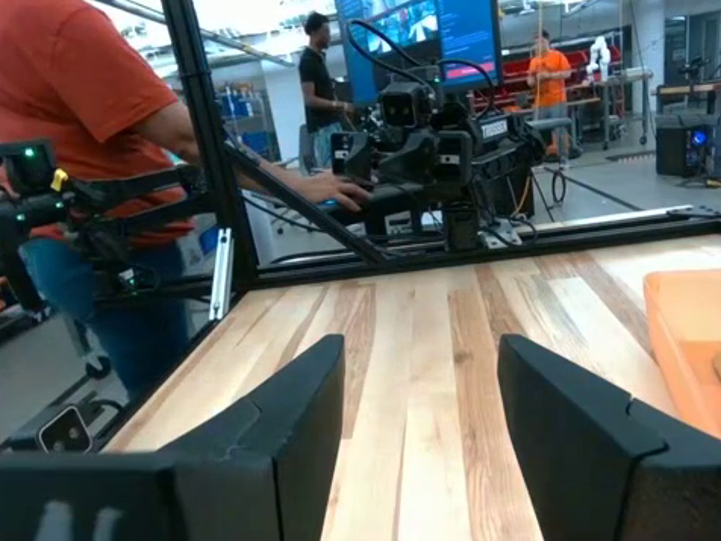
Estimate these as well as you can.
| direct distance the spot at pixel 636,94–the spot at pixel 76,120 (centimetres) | 543 |
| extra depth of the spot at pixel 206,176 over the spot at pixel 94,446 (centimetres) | 34 |
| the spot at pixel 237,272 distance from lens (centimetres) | 81 |
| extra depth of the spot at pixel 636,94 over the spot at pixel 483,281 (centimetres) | 423 |
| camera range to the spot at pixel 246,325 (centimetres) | 62 |
